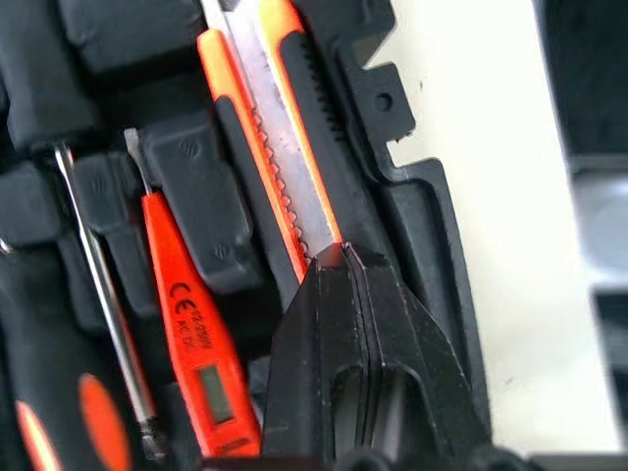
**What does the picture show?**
It shows a close view of hand tools in a black molded case, with a dark gripper in front of them.

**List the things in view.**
Utility knife, orange voltage tester, metal-shafted tool, black-and-orange handle, black case, gripper

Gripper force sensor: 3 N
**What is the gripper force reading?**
The gripper force sensor reads 3 N.

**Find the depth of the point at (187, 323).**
Estimated at 0.105 meters.

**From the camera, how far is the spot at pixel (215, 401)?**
It's 0.106 meters away.

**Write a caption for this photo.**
A black gripper reaches over an orange-and-black utility knife in a tool case.

